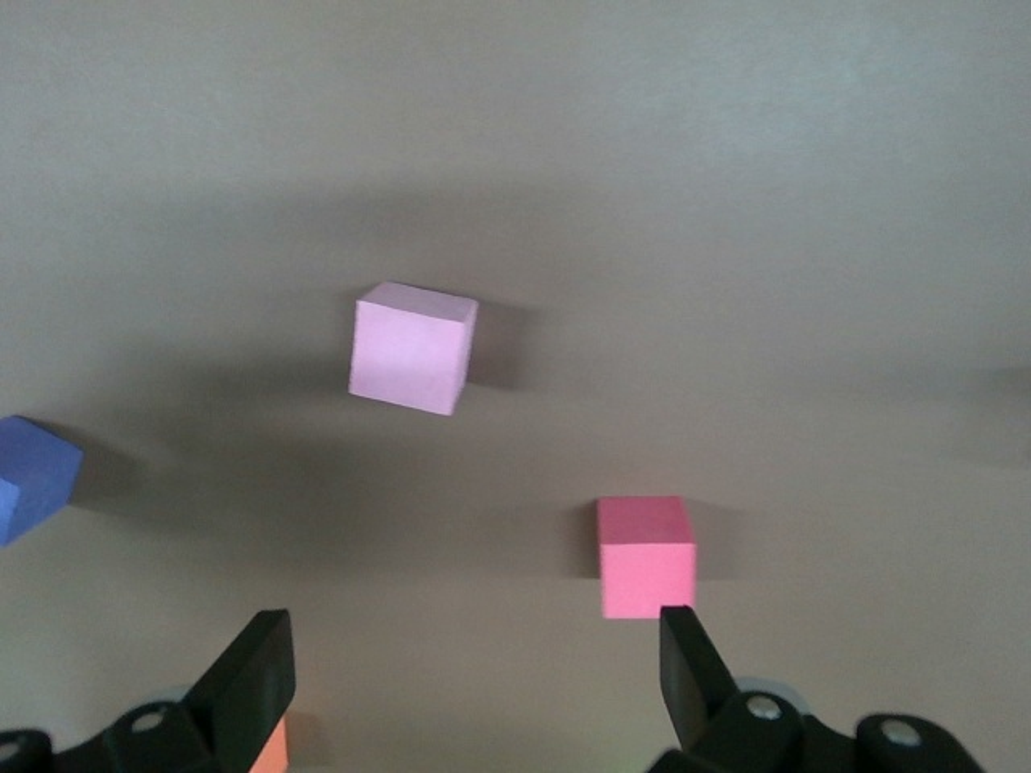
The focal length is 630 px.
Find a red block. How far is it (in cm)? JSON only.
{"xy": [646, 556], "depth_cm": 40.3}
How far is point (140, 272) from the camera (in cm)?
42.2
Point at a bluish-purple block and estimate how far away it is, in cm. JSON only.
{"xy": [33, 479], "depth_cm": 43.2}
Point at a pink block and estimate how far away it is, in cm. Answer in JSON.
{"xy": [414, 347], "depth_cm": 36.2}
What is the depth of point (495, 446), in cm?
44.8
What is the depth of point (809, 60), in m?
0.346
